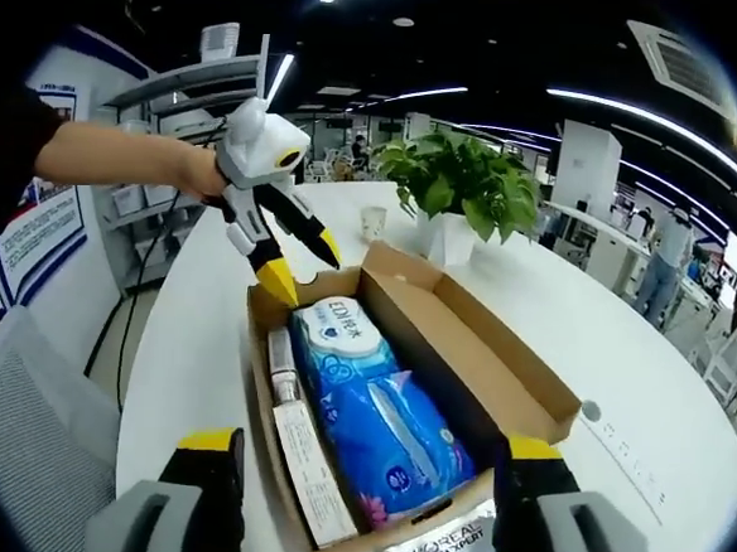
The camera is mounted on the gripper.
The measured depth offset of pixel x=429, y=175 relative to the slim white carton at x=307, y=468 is 14.5in.
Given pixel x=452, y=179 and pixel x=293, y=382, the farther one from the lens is pixel x=452, y=179.
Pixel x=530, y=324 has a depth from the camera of 16.3in.
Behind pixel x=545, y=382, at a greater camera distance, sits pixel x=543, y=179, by 172.5in.
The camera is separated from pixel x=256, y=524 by 5.3in.
